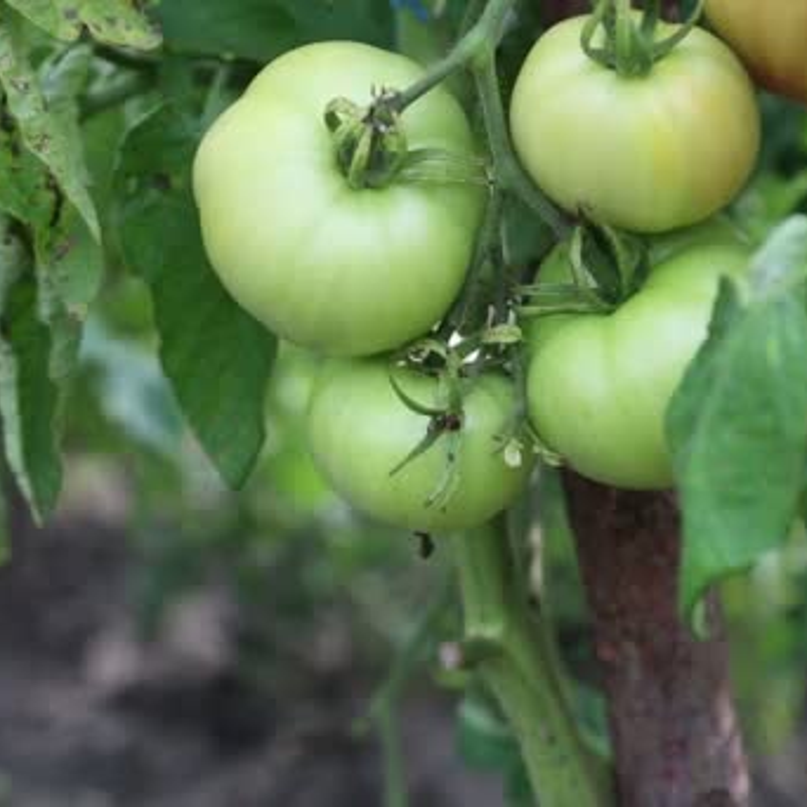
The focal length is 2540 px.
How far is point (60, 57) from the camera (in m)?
0.751
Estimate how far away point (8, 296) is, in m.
0.732
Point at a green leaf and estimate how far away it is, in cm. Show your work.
Position in the image: (189, 296)
Edges: (142, 121), (241, 484)
Size in the image = √((241 - 142)² + (484 - 121)²) = 376 px
Physical size ≈ 10.8 cm
Distance from the camera = focal length · physical size / size in the image = 2540 · 10.8 / 376 = 73.0 cm
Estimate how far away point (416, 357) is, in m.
0.644
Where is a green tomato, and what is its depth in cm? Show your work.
Position in the image: (329, 220)
Edges: (270, 64), (395, 345)
Size in the image = √((395 - 270)² + (345 - 64)²) = 308 px
Physical size ≈ 7.6 cm
Distance from the camera = focal length · physical size / size in the image = 2540 · 7.6 / 308 = 62.7 cm
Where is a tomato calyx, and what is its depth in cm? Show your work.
Position in the image: (390, 149)
Edges: (324, 121), (487, 182)
Size in the image = √((487 - 324)² + (182 - 121)²) = 174 px
Physical size ≈ 4.3 cm
Distance from the camera = focal length · physical size / size in the image = 2540 · 4.3 / 174 = 62.8 cm
